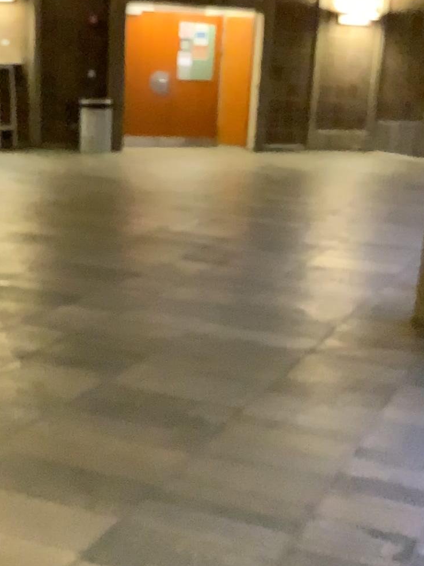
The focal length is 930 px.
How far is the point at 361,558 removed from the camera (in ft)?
7.69

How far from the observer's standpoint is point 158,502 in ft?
8.58

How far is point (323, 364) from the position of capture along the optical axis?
154 inches

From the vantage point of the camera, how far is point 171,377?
3659mm

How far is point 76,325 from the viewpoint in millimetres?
4284

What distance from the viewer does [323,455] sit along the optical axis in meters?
2.99

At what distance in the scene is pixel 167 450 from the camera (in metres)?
2.97
